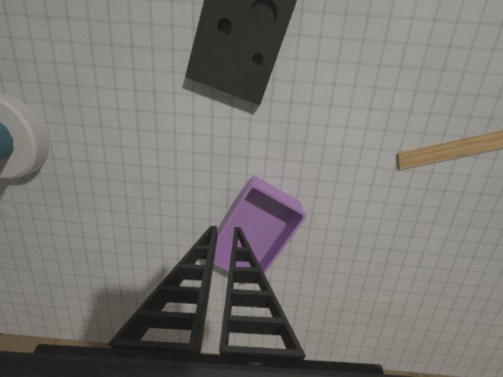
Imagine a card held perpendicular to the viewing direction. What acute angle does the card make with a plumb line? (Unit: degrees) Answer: 70 deg
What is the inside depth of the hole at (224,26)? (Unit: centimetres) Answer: 1 centimeter
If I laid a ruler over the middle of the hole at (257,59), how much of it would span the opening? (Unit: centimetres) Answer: 1 centimeter
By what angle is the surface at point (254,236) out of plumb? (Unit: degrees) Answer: 90 deg
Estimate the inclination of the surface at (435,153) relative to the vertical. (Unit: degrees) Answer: 90 deg
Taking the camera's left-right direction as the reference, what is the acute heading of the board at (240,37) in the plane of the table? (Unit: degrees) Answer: 70 deg
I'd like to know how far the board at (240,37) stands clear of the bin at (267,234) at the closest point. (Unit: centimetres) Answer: 8 centimeters
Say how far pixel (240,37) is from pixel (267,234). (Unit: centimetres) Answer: 21 centimeters
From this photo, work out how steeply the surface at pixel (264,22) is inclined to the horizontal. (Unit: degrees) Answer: 0 deg
